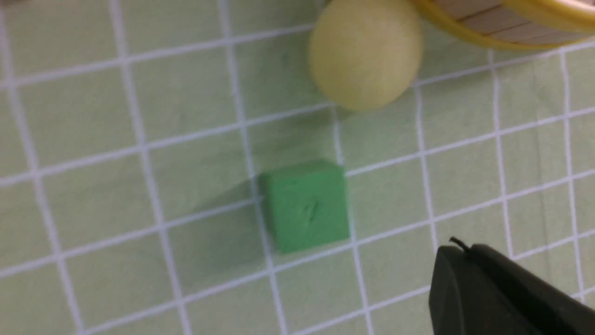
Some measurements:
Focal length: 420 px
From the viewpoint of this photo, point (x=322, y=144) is 22.5 centimeters away.
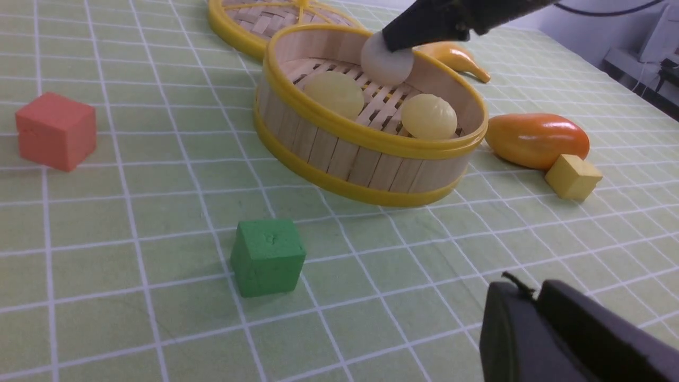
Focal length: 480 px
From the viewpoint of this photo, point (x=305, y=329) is 28.5 centimeters away.
